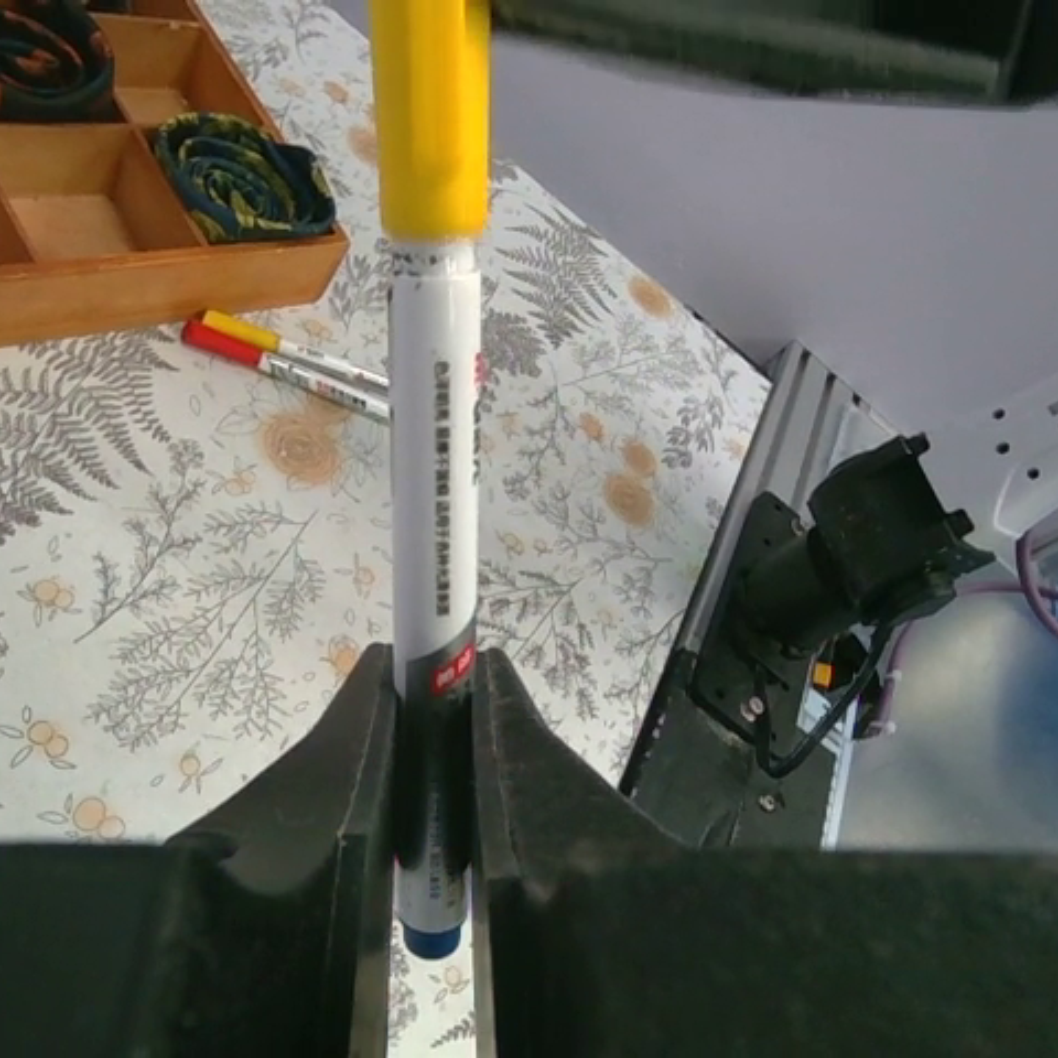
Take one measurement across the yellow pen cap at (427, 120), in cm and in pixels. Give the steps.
Physical size ≈ 1.0 cm
Edge pixels: (378, 120), (488, 120)
Size in pixels = 488 - 378 = 110 px
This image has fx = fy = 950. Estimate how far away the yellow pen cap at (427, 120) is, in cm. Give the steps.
Distance = focal length · physical size / size in pixels = 950 · 1.0 / 110 = 8.6 cm
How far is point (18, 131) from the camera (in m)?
0.447
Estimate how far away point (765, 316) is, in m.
0.810
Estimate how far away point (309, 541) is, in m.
0.470
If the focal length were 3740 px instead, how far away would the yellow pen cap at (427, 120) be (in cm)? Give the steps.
Distance = focal length · physical size / size in pixels = 3740 · 1.0 / 110 = 34.0 cm
